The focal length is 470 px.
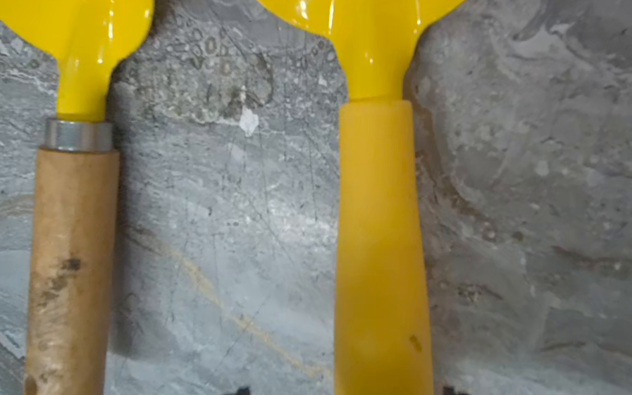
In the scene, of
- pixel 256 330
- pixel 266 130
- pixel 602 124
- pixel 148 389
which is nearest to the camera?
pixel 602 124

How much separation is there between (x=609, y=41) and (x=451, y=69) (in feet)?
0.112

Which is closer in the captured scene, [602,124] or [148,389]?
[602,124]

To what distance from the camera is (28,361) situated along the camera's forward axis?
152 mm

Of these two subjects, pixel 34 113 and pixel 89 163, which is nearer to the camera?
pixel 89 163

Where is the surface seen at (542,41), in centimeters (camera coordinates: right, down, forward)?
(5.1, -3.3, 10.1)

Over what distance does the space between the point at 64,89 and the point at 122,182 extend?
0.032 m

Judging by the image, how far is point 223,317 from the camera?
0.159m

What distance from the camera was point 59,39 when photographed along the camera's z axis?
146 mm

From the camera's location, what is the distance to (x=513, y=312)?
121 mm

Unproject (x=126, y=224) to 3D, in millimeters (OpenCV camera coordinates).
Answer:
(-62, 7, 164)

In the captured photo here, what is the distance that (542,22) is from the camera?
10.0 centimetres

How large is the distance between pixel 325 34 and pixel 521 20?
4.5 centimetres

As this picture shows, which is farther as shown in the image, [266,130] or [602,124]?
[266,130]

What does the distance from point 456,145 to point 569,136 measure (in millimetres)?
26

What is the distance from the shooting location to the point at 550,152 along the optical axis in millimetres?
107

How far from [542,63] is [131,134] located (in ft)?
0.396

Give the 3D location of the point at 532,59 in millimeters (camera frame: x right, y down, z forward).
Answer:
(50, -30, 102)

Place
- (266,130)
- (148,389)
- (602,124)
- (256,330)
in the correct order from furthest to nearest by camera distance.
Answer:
(148,389)
(256,330)
(266,130)
(602,124)

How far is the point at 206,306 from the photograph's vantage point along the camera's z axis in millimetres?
160

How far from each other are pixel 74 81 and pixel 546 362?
149mm

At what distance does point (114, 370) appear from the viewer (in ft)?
0.609

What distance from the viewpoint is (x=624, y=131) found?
0.100 m
